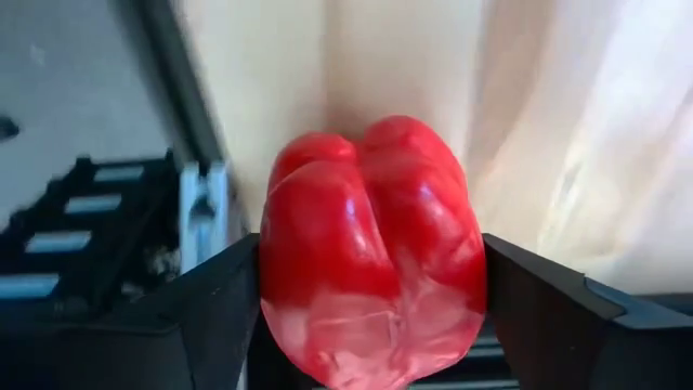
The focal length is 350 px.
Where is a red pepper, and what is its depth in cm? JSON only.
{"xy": [374, 261], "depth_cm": 8.6}
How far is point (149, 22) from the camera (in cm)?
11.6
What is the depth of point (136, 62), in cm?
12.5
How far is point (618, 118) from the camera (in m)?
0.136
